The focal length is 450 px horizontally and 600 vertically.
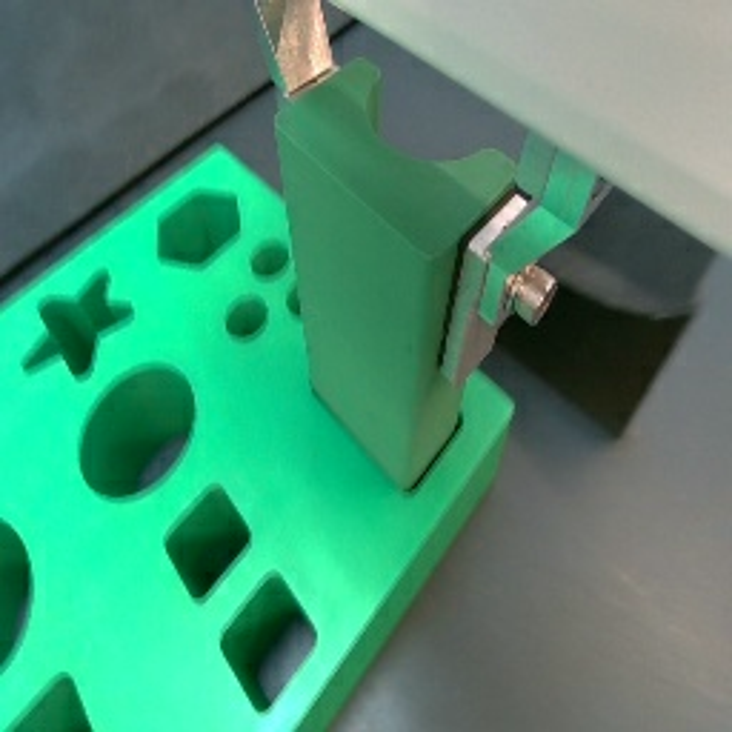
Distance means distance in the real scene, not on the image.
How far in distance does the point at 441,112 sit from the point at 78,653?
371mm

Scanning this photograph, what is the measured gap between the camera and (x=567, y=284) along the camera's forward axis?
0.701 ft

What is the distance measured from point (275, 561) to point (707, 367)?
25.0cm

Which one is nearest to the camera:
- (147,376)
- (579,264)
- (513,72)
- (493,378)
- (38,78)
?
(513,72)

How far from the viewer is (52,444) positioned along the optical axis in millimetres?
201

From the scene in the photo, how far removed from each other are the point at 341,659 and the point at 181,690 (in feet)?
0.182

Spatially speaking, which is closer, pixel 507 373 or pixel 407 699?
pixel 407 699

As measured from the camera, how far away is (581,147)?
0.227ft

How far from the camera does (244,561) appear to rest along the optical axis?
0.171 metres

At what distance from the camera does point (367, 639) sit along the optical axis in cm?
16.7

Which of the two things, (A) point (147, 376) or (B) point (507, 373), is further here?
(B) point (507, 373)

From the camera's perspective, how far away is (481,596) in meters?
0.206

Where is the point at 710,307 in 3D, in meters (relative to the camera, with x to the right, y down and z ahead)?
(0.215, -0.028, 0.270)

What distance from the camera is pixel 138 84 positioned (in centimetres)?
36.5

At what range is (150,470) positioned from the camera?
24.6 cm

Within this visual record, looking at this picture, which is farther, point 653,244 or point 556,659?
point 653,244

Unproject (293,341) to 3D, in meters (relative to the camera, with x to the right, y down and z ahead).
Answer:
(-0.031, -0.010, 0.219)

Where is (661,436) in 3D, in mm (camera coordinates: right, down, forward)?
(161, 27, 235)

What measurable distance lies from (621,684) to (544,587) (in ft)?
0.129

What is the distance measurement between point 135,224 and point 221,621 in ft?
0.625

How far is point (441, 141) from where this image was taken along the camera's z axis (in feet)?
1.196

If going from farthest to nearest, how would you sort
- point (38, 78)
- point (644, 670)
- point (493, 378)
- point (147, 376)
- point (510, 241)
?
point (38, 78) → point (493, 378) → point (147, 376) → point (644, 670) → point (510, 241)

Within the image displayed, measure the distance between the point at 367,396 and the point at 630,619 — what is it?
0.145 meters
